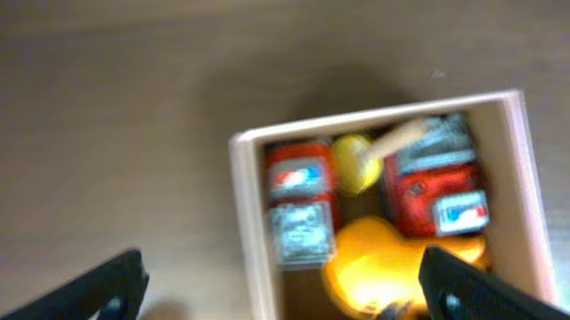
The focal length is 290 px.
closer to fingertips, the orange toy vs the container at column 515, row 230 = the orange toy
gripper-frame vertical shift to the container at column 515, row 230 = 6.2 cm down
